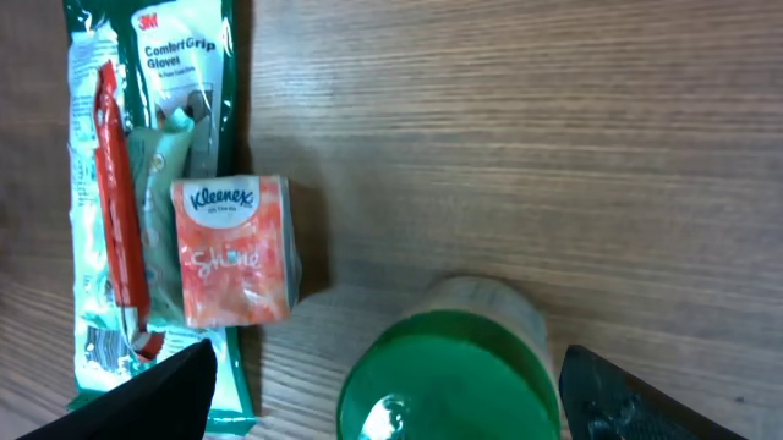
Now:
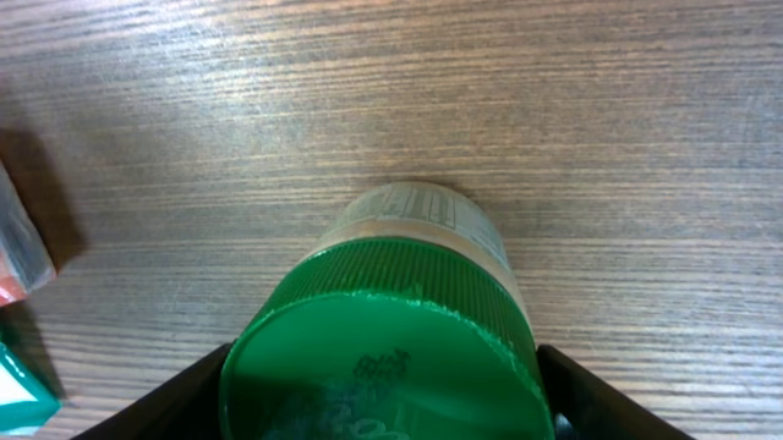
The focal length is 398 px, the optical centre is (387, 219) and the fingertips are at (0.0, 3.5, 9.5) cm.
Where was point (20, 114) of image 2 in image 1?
[317, 176]
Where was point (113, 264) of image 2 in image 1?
[348, 304]
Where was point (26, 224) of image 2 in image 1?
[296, 259]
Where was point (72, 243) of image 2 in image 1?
[320, 281]
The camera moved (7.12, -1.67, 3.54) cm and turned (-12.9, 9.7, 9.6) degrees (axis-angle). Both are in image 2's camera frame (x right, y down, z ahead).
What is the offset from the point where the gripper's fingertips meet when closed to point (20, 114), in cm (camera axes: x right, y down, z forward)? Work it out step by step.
In image 1: (317, 176)
Lens distortion: small
Without the rotation = (317, 176) rotated by (12.9, -9.7, -9.6) degrees = (224, 97)
Shift in x = 224 − 20 = 204 px
Pixels from centre = 224 − 387 = -163 px
Depth = (focal length × move right − pixels from centre × move ahead) ÷ shift = (398 × 7.12 − (-163) × 3.54) ÷ 204 = (2833.76 − (-577.02)) ÷ 204 = 3410.78 ÷ 204 = 16.7 cm
Right of the camera ≈ -15.6 cm
Down from the camera ≈ -4.5 cm
From the fingertips = (right, down, depth) − fingertips = (-15.6, -4.5, 16.7) − (0.0, 3.5, 9.5) = (-15.6, -8.0, 7.2) cm
Between the fingers? no
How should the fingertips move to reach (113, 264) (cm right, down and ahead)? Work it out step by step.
In image 1: (348, 304)
Lens distortion: small
Without the rotation = (348, 304) rotated by (12.9, -9.7, -9.6) degrees = (288, 225)
Shift in x = 288 − 113 = 175 px
Pixels from centre = 288 − 387 = -99 px
Depth = (focal length × move right − pixels from centre × move ahead) ÷ shift = (398 × 7.12 − (-99) × 3.54) ÷ 175 = (2833.76 − (-350.46)) ÷ 175 = 3184.22 ÷ 175 = 18.2 cm
Right of the camera ≈ -12.7 cm
Down from the camera ≈ 2.1 cm
From the fingertips = (right, down, depth) − fingertips = (-12.7, 2.1, 18.2) − (0.0, 3.5, 9.5) = (-12.7, -1.4, 8.7) cm
Between the fingers? no
